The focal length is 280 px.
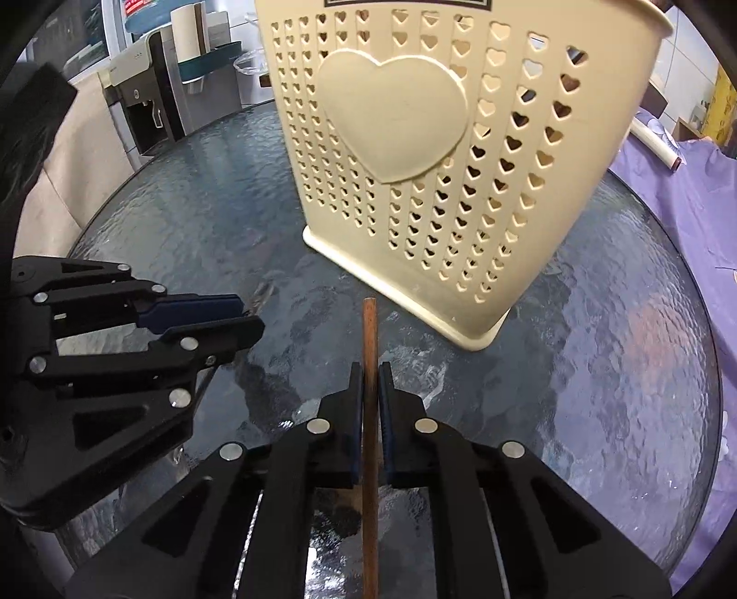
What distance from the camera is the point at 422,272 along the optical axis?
0.409 feet

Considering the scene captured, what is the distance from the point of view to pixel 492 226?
8.3 centimetres

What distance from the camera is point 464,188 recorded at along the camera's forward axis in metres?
0.080

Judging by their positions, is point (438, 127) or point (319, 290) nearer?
point (438, 127)

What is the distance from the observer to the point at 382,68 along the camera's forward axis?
6.3cm

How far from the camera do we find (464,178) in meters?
0.077

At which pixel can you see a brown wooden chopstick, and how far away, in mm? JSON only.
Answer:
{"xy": [369, 349], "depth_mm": 128}

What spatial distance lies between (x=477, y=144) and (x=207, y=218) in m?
0.214

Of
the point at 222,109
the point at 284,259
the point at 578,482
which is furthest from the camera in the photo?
the point at 222,109

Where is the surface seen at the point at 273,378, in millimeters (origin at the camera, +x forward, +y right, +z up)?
(131, -47, -40)

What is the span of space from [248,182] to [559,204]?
24.6cm

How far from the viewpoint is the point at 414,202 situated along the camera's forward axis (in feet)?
0.328

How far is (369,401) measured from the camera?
117 mm

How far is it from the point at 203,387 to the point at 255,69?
834 millimetres

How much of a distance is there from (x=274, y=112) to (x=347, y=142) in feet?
1.164

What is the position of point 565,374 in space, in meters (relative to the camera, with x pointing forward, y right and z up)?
(0.129, 0.112, -0.044)

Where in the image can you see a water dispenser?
(137,92)

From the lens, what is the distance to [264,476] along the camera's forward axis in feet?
0.209

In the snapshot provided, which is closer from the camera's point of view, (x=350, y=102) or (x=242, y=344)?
(x=350, y=102)
